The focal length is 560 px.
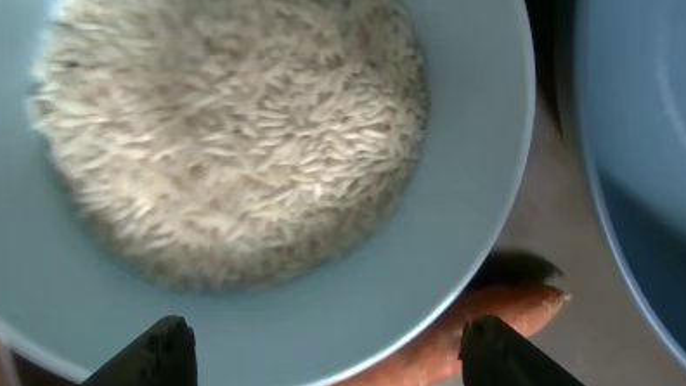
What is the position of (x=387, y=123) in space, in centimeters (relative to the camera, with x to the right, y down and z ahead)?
(1.0, -1.7, 13.4)

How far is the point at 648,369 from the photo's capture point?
180mm

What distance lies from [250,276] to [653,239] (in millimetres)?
104

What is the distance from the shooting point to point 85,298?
0.411ft

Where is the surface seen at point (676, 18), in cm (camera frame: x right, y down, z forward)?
(8.7, -4.6, 14.5)

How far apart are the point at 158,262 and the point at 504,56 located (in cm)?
9.2

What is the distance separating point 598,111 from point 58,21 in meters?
0.14

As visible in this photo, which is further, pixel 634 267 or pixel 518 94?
pixel 634 267

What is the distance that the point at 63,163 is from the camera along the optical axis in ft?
0.43

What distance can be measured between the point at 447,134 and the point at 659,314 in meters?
0.06

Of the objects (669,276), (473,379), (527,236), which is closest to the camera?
(473,379)

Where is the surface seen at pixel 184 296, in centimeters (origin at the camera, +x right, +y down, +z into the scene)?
(-3.9, 2.5, 13.8)

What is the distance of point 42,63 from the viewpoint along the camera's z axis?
12.9cm

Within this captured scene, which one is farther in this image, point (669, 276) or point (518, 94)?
point (669, 276)

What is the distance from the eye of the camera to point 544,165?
0.16 metres

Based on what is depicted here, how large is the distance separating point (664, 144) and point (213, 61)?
4.85 inches

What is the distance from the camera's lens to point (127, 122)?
0.426 ft

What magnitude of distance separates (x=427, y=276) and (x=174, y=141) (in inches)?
2.57

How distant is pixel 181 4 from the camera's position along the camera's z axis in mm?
126

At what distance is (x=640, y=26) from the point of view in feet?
0.48

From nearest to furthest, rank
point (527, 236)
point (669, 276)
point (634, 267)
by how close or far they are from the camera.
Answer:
point (634, 267), point (669, 276), point (527, 236)

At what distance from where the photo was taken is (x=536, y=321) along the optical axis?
0.511 ft
